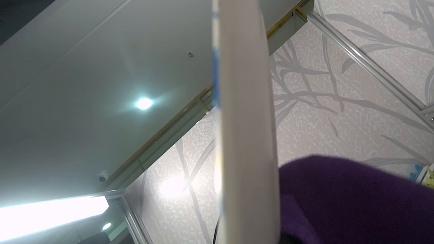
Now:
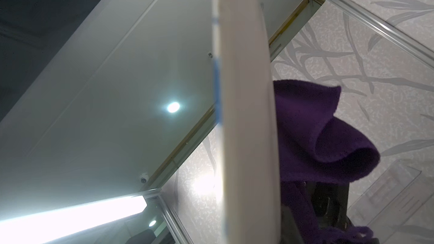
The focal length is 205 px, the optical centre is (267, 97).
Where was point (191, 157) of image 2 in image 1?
[161, 159]
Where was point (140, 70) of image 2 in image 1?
[113, 61]
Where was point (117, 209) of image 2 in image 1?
[75, 209]
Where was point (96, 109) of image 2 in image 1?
[56, 98]
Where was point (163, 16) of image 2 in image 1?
[144, 9]
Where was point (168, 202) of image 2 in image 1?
[132, 204]
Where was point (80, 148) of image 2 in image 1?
[31, 138]
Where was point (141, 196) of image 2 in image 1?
[103, 197]
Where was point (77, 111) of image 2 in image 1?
[33, 97]
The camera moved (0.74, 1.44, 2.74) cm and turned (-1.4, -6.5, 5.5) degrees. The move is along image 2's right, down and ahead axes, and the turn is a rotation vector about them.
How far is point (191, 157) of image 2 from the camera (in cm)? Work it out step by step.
Same point in image 1: (161, 159)
Lens distortion: small, but non-square pixels can throw off triangulation
Depth by eye ≈ 84.3 cm
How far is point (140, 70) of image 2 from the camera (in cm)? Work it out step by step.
Same point in image 1: (113, 61)
Lens distortion: small
Without the rotation = (113, 61) rotated by (1.4, 6.5, -5.5) degrees = (143, 72)
Disparity in x = 143 − 140 = 3 px, too small to triangulate
Depth by eye ≈ 167.4 cm
